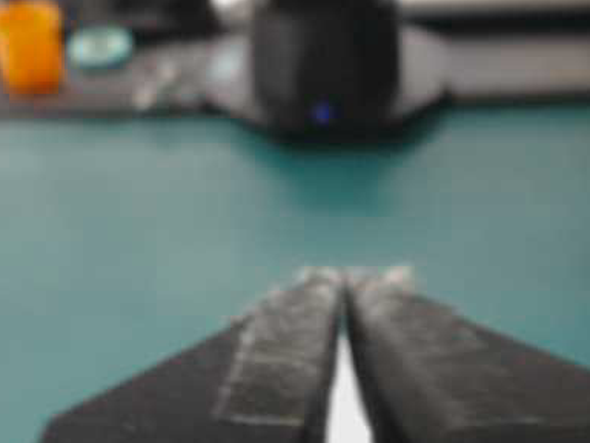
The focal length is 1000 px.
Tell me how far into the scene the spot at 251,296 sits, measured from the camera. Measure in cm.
61.0 centimeters
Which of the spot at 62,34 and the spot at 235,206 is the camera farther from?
The spot at 62,34
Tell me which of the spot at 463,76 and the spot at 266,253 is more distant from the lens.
The spot at 463,76
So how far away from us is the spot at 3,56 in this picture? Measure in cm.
79.3 centimeters
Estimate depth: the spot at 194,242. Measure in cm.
65.5 centimeters
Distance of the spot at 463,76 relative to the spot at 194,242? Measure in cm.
28.7 centimeters
